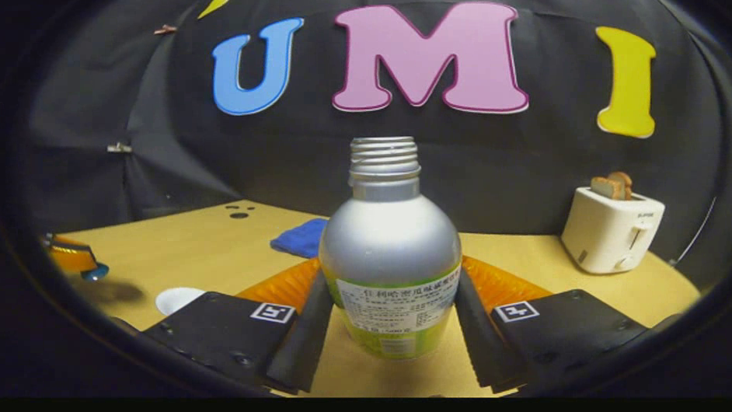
Question: How far off is the bottle from whoever took this picture? (Unit: inches) No need to be exact.
Answer: approximately 4 inches

Question: Does a 4 inches opening suffice to grasp the bottle across its width?
Answer: yes

